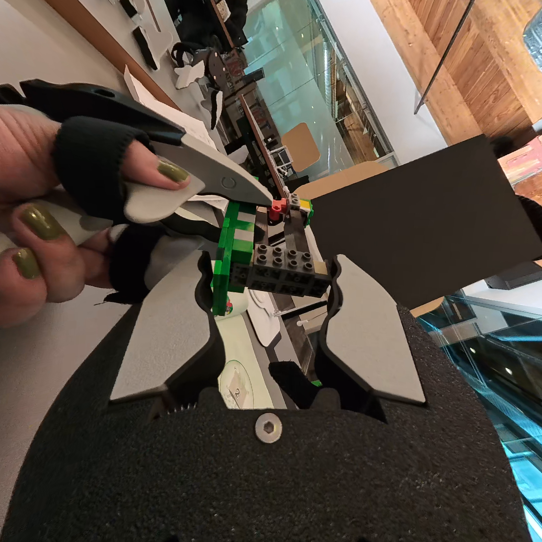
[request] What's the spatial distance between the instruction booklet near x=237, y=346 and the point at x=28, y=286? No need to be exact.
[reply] Roughly 29 cm
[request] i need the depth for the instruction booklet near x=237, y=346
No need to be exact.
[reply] Roughly 36 cm
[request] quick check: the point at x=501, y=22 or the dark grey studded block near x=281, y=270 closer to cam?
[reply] The dark grey studded block near x=281, y=270
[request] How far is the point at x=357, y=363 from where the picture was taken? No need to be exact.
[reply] Roughly 7 cm
